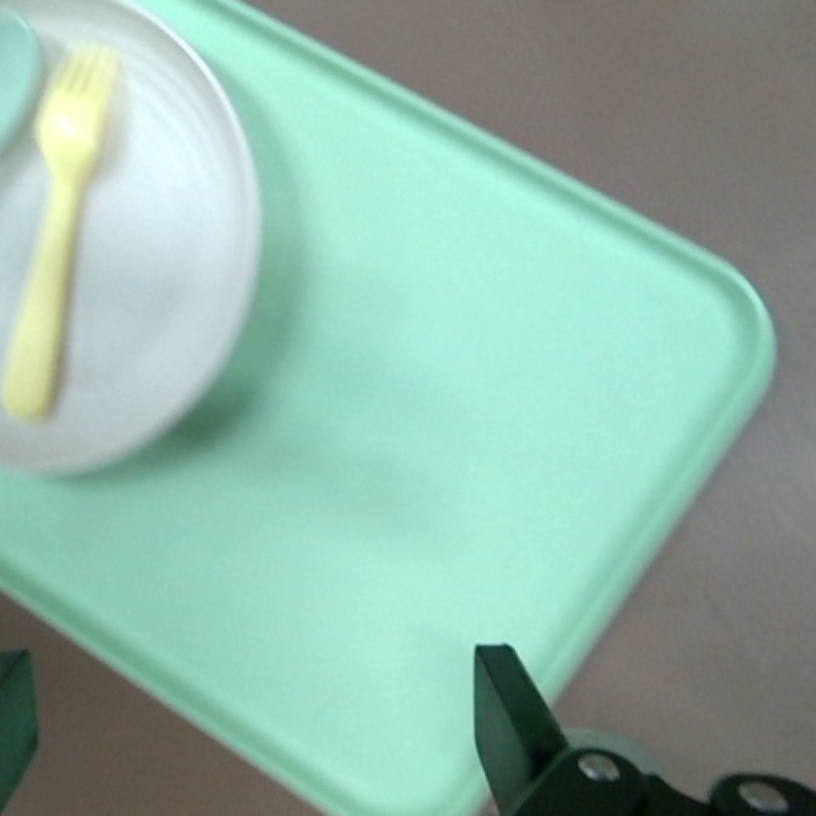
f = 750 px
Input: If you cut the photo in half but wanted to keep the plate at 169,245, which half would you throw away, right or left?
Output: right
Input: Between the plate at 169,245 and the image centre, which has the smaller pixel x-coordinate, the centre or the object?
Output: the object
